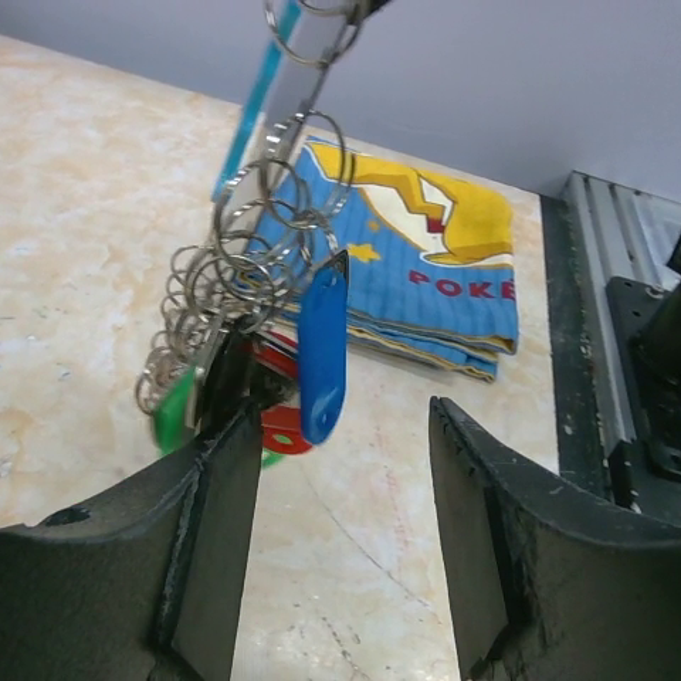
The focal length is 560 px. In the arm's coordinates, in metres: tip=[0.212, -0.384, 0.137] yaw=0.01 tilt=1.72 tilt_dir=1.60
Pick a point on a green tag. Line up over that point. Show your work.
Green tag: at (169, 429)
Spot straight below the gripper: (299, 608)
Offset right in the image ≈ -0.043 m
Offset up in the image ≈ -0.016 m, ignoring height (the point only appears above the landing spot because of the viewpoint)
Image right, in the arm's axes = (cos(yaw), sin(yaw)) = (cos(0.01), sin(0.01)) = (1.000, 0.010)
Image up, in the arm's axes = (-sin(yaw), cos(yaw)) = (-0.010, 1.000)
Move = offset right · image right + offset up · image up = -0.043 · (1.000, 0.010) + (-0.016) · (-0.010, 1.000) = (-0.043, -0.016) m
New position = tip + move = (0.212, -0.384) + (-0.043, -0.016) = (0.169, -0.400) m
Length of the move = √((-0.043)² + (-0.016)²) = 0.046 m
Lined up before the move (within 0.02 m)? 0.046 ≥ 0.02, so no
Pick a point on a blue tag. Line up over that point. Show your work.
Blue tag: at (324, 304)
Spot straight below the gripper: (299, 608)
Offset right in the image ≈ -0.011 m, ignoring height (the point only appears right of the landing spot because of the viewpoint)
Offset up in the image ≈ -0.003 m
Image right, in the arm's axes = (cos(yaw), sin(yaw)) = (cos(0.01), sin(0.01)) = (1.000, 0.010)
Image up, in the arm's axes = (-sin(yaw), cos(yaw)) = (-0.010, 1.000)
Move = offset right · image right + offset up · image up = -0.011 · (1.000, 0.010) + (-0.003) · (-0.010, 1.000) = (-0.011, -0.003) m
New position = tip + move = (0.212, -0.384) + (-0.011, -0.003) = (0.201, -0.387) m
Length of the move = √((-0.011)² + (-0.003)²) = 0.011 m
Lined up before the move (within 0.02 m)? 0.011 < 0.02, so yes
